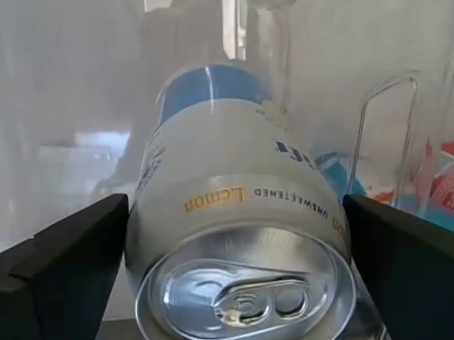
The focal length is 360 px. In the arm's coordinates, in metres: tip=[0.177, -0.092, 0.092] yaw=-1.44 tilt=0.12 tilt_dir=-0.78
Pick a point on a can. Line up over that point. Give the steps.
Can: at (239, 255)
Where the gripper would land: (241, 211)
Offset right in the picture ≈ -0.005 m
Offset up in the picture ≈ 0.000 m
Picture right, in the arm's axes = (cos(yaw), sin(yaw)) = (cos(-1.44), sin(-1.44)) = (0.130, -0.991)
Picture up, in the arm's axes = (-sin(yaw), cos(yaw)) = (0.991, 0.130)
Move = offset right * picture right + offset up * picture up = -0.005 * (0.130, -0.991) + 0.000 * (0.991, 0.130) = (-0.001, 0.005) m
Goal = tip + move = (0.177, -0.092) + (-0.001, 0.005) = (0.176, -0.087) m
Distance to move = sqrt((-0.001)^2 + 0.005^2) = 0.005 m
Lined up already (within 0.02 m)? 0.005 < 0.02, so yes
